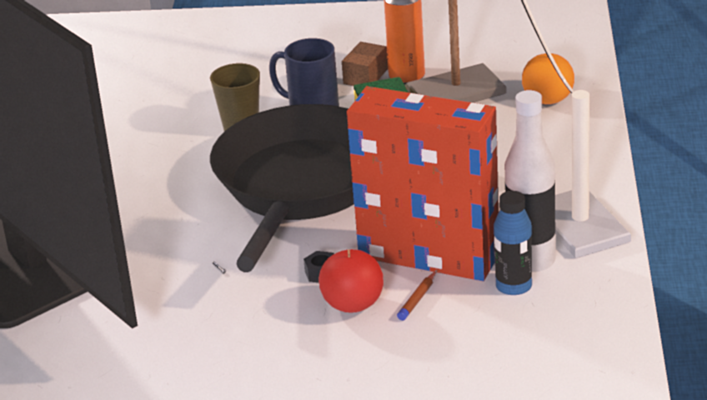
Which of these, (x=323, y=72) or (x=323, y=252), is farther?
(x=323, y=72)

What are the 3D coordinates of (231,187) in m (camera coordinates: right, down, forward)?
(-0.157, -0.017, 2.389)

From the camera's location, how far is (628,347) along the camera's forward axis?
2.13 m

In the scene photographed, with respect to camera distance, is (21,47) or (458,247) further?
(458,247)

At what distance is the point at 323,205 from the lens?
2372mm

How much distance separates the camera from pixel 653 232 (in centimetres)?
346.8

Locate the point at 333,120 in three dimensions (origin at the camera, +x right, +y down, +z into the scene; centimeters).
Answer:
(-2.7, -10.9, 254.0)

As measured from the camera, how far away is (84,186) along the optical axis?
6.730ft

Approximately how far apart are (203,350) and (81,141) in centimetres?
31.9

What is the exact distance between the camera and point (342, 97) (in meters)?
2.65

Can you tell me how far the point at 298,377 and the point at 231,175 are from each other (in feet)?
1.43

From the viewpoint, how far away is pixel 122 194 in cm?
247.4

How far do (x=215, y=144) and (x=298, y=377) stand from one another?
46.1 cm

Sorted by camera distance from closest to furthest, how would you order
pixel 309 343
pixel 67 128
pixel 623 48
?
pixel 67 128 → pixel 309 343 → pixel 623 48

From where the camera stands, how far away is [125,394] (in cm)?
212.4

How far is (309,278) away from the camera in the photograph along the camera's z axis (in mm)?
2279

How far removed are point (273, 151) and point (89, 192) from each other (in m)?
0.52

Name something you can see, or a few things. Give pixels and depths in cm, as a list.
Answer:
- cup [236,92]: 252.0 cm
- bottle [534,177]: 219.2 cm
